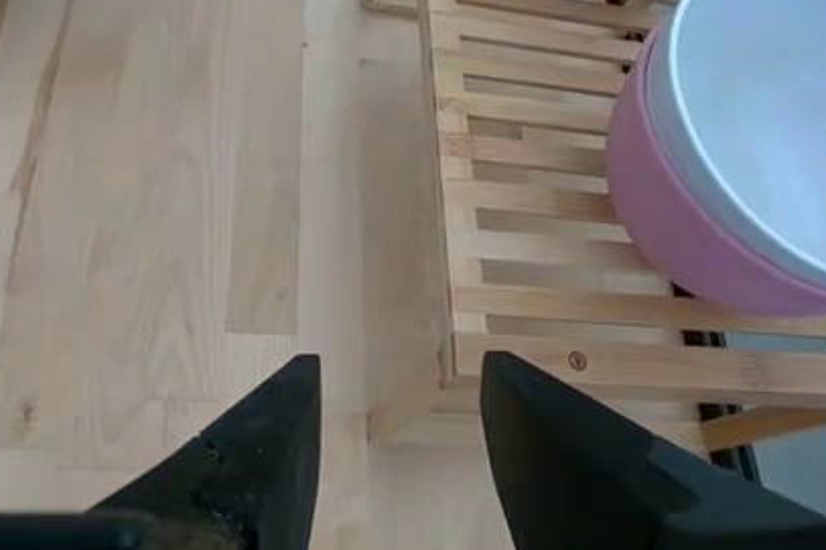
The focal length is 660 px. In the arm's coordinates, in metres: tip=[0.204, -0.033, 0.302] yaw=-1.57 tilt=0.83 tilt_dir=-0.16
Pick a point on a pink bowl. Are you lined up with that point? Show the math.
Pink bowl: at (686, 244)
Going straight down, the gripper lands at: (262, 526)
Error right in the image ~ 0.145 m
Error up in the image ~ 0.090 m
Image right, in the arm's axes = (cos(yaw), sin(yaw)) = (cos(-1.57), sin(-1.57)) = (0.001, -1.000)
Image up, in the arm's axes = (-sin(yaw), cos(yaw)) = (1.000, 0.001)
Move = error right * image right + error up * image up = 0.145 * (0.001, -1.000) + 0.090 * (1.000, 0.001) = (0.090, -0.145) m
New position = tip + move = (0.204, -0.033) + (0.090, -0.145) = (0.294, -0.178) m
Distance to move = sqrt(0.090**2 + (-0.145)**2) = 0.171 m
Lined up (within 0.02 m)? 0.171 >= 0.02, so no
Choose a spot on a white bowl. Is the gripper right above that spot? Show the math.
White bowl: at (816, 88)
Going straight down, the gripper lands at: (262, 526)
Error right in the image ~ 0.226 m
Error up in the image ~ 0.174 m
Image right, in the arm's axes = (cos(yaw), sin(yaw)) = (cos(-1.57), sin(-1.57)) = (0.001, -1.000)
Image up, in the arm's axes = (-sin(yaw), cos(yaw)) = (1.000, 0.001)
Move = error right * image right + error up * image up = 0.226 * (0.001, -1.000) + 0.174 * (1.000, 0.001) = (0.174, -0.226) m
New position = tip + move = (0.204, -0.033) + (0.174, -0.226) = (0.378, -0.259) m
Distance to move = sqrt(0.174**2 + (-0.226)**2) = 0.285 m
Lined up (within 0.02 m)? 0.285 >= 0.02, so no
